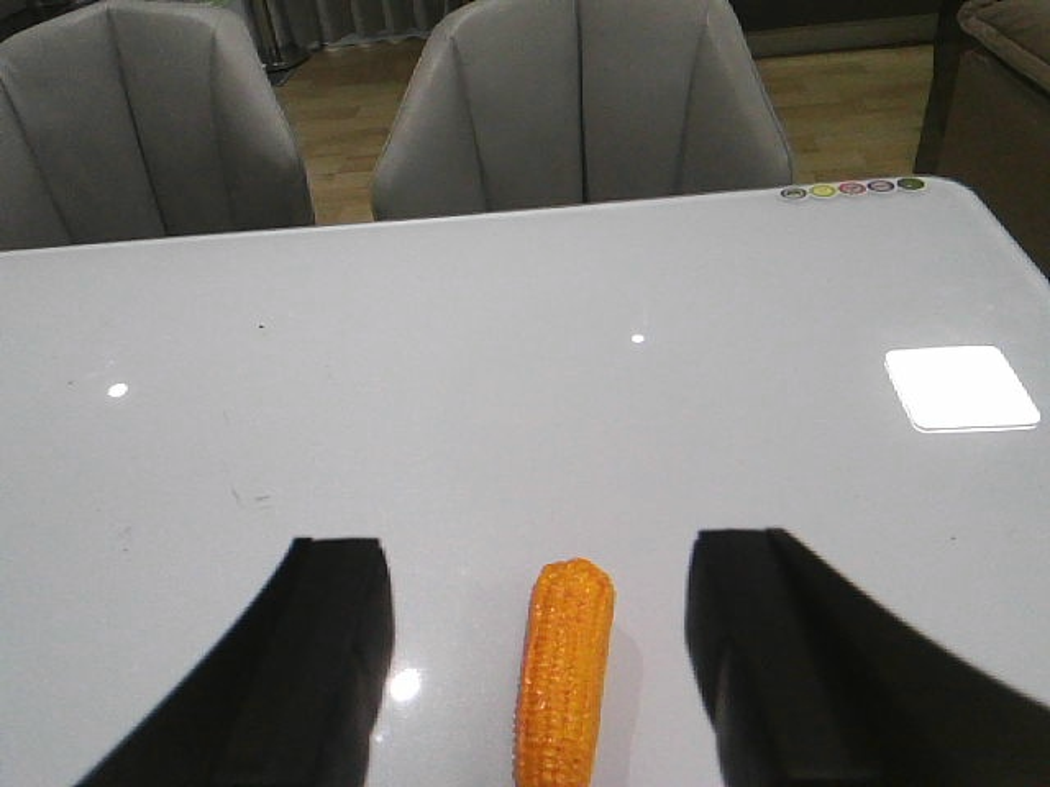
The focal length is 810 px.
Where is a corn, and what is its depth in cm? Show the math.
Position in the image: (570, 610)
Edge pixels: (521, 669), (603, 679)
Apparent size = √((603 − 521)² + (679 − 669)²) = 83 px
Actual size ≈ 4.1 cm
Distance = focal length × actual size ÷ apparent size = 810 × 4.1 ÷ 83 = 40.0 cm
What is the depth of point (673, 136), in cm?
94.9
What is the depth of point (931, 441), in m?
0.548
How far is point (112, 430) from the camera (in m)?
0.644
